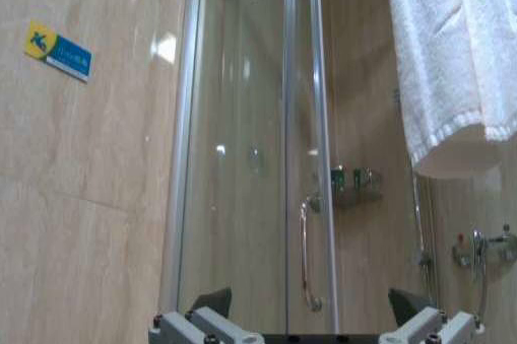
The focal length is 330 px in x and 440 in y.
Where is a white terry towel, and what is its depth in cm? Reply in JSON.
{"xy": [447, 142], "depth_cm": 47.6}
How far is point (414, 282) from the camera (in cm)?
123.8
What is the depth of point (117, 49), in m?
0.819
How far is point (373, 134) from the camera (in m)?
1.471
